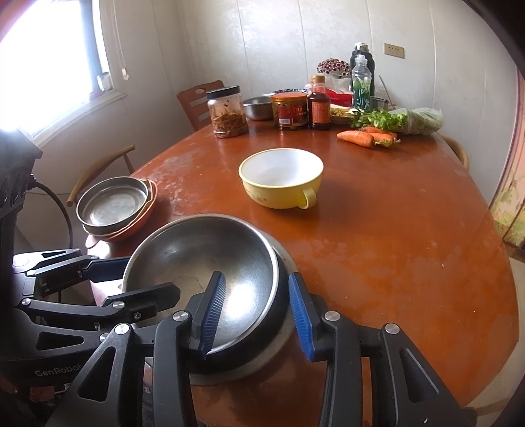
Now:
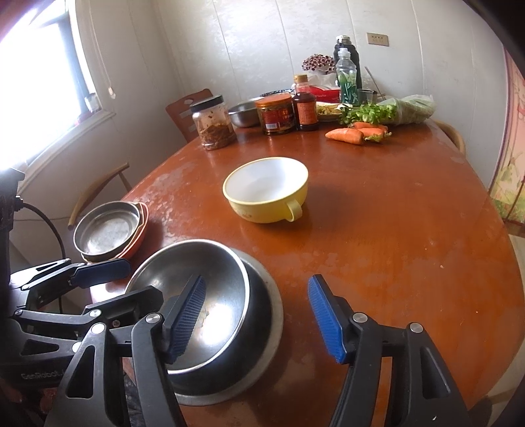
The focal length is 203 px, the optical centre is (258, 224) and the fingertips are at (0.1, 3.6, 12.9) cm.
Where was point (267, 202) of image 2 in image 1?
[284, 187]
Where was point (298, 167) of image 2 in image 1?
[313, 159]
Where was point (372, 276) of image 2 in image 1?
[377, 269]
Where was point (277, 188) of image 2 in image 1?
[290, 177]
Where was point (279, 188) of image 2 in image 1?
[292, 178]
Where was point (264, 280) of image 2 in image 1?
[281, 256]
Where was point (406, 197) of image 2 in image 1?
[410, 200]
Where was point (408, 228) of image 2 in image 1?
[412, 229]
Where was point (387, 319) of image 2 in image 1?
[390, 311]
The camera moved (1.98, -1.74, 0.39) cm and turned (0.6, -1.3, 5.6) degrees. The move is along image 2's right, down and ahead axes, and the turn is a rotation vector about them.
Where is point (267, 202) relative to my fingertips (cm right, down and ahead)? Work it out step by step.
Same point in image 1: (284, 187)
Lens distortion: small
Corrected for the turn = (284, 187) rotated by (-0.6, 1.3, -5.6) degrees = (285, 186)
Disparity in x = 285 - 267 = 18 px
Pixels from centre = 285 - 258 = 27 px
Depth = (focal length · move right - pixels from centre · move ahead) / disparity = (203 · 1.98 - 27 · 0.39) / 18 = (401.94 - 10.53) / 18 = 391.41 / 18 = 21.7 cm
Right of the camera = (x - centre x) · depth / focal length = (267 - 258) · 21.7 / 203 = 1.0 cm
Down from the camera = (y - centre y) · depth / focal length = (202 - 224) · 21.7 / 203 = -2.4 cm
From the fingertips = (right, down, depth) - fingertips = (1.0, -2.4, 21.7) - (0.1, 3.6, 12.9) = (0.9, -6.0, 8.8) cm
Between the fingers? no
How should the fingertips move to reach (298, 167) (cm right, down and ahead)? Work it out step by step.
Same point in image 1: (313, 159)
Lens distortion: too large to triangulate
Depth ≈ 26.9 cm
Right of the camera ≈ 5.4 cm
Down from the camera ≈ -7.8 cm
From the fingertips = (right, down, depth) - fingertips = (5.4, -7.8, 26.9) - (0.1, 3.6, 12.9) = (5.3, -11.4, 14.0) cm
Between the fingers? no
